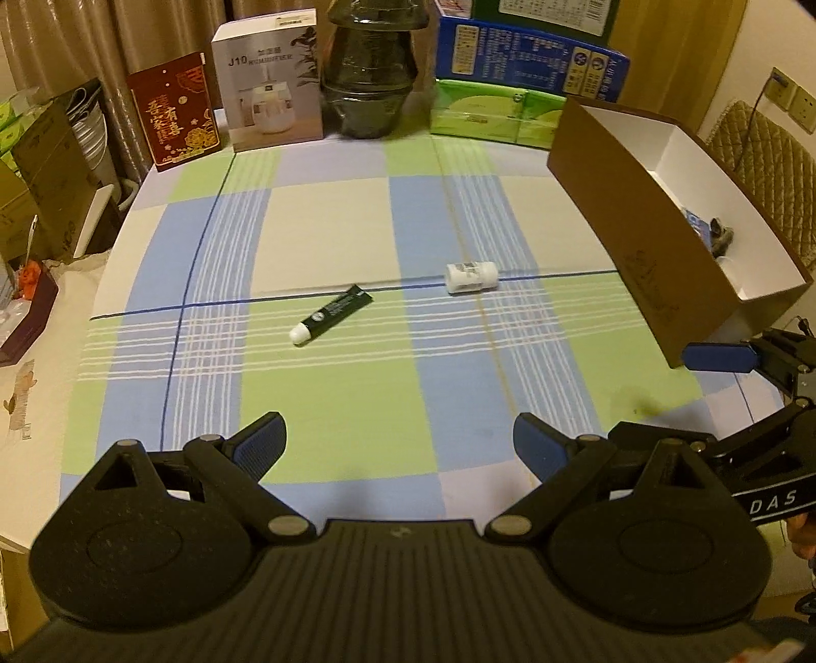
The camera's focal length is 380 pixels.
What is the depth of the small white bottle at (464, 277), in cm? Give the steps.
Physical span ≈ 5.2 cm
Opposite edges: (444, 280), (498, 273)
Span in pixels = √((498 - 444)² + (280 - 273)²) = 54 px
Distance = focal length × physical span / span in pixels = 380 × 5.2 / 54 = 36.6 cm
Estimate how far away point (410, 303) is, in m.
0.35
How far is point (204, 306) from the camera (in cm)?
33.7
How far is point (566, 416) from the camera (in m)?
0.29
